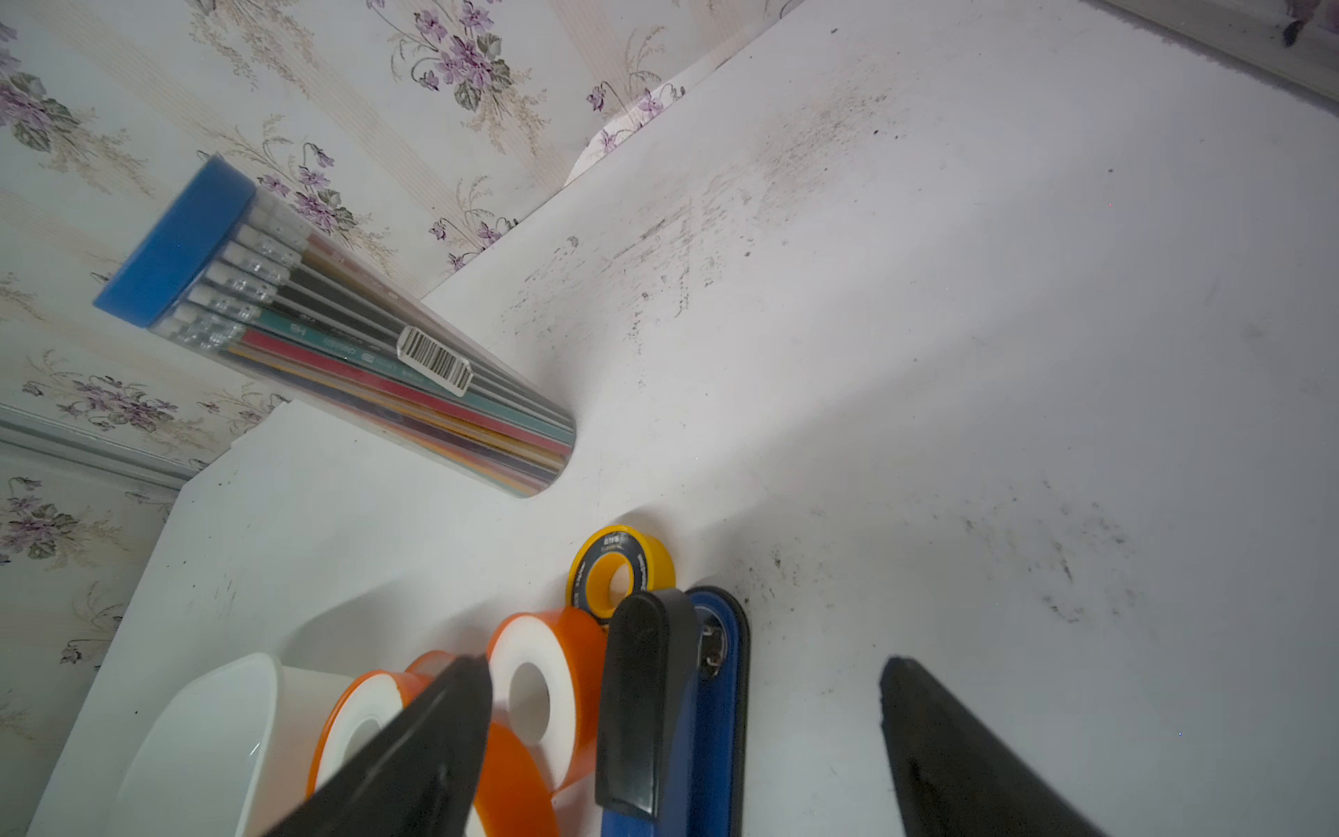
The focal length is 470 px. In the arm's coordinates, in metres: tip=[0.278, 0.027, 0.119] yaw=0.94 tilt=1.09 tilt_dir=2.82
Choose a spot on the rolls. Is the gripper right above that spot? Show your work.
Rolls: at (550, 651)
Going straight down, the gripper lands at: (822, 702)
Gap right in the image ≈ -0.107 m
Gap up in the image ≈ 0.017 m
Image right, in the arm's axes = (cos(yaw), sin(yaw)) = (cos(0.94), sin(0.94)) = (0.590, 0.808)
Image up, in the arm's axes = (-sin(yaw), cos(yaw)) = (-0.808, 0.590)
Move = gap right · image right + gap up · image up = -0.107 · (0.590, 0.808) + 0.017 · (-0.808, 0.590) = (-0.077, -0.076) m
New position = tip + move = (0.278, 0.027) + (-0.077, -0.076) = (0.201, -0.049) m
Distance to move = √((-0.077)² + (-0.076)²) = 0.108 m
Lined up (within 0.02 m)? 0.108 ≥ 0.02, so no
